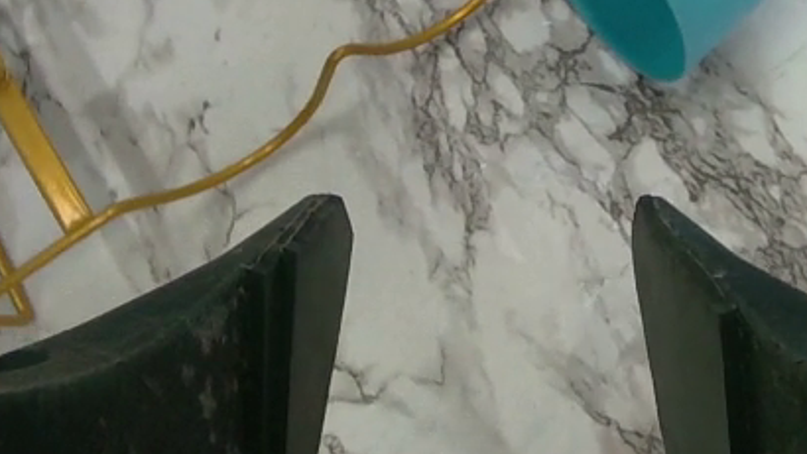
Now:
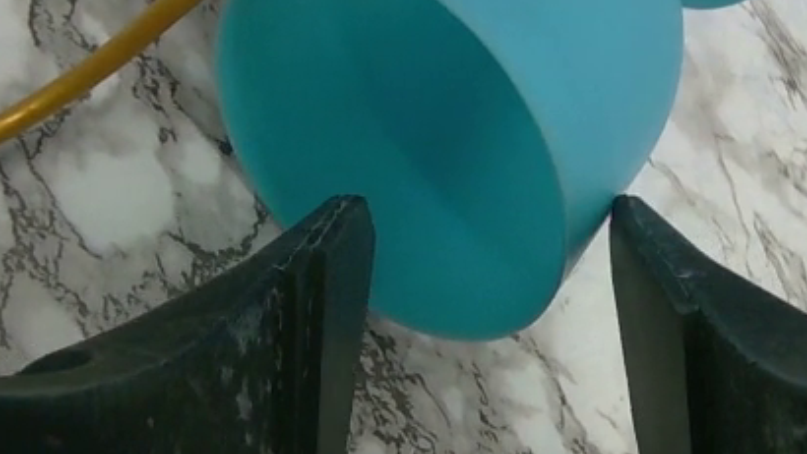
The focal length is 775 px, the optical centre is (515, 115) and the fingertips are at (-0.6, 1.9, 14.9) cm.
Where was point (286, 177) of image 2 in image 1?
[595, 11]
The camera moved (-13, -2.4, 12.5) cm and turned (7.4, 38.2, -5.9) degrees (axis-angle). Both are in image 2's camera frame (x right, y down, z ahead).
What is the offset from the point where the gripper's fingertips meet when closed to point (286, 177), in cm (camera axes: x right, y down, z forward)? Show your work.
Match in image 1: (595, 11)
Lens distortion: small
With the camera's turn undone = (595, 11) rotated by (-7.4, -38.2, 5.9) degrees = (35, 86)
Disparity in x = 35 - 286 = -251 px
Pixels from centre = 35 - 515 = -480 px
Depth = (focal length * move right - pixels from centre * move ahead) / disparity = (775 * (-13) - (-480) * 12.5) / (-251) = (-10075 - (-6000)) / (-251) = -4075 / (-251) = 16.2 cm
Right of the camera = (x - centre x) * depth / focal length = (286 - 515) * 16.2 / 775 = -4.8 cm
Down from the camera = (y - centre y) * depth / focal length = (177 - 115) * 16.2 / 775 = 1.3 cm
From the fingertips = (right, down, depth) - fingertips = (-4.8, 1.3, 16.2) - (-0.6, 1.9, 14.9) = (-4.2, -0.6, 1.3) cm
Is that point where the fingertips would close? maybe
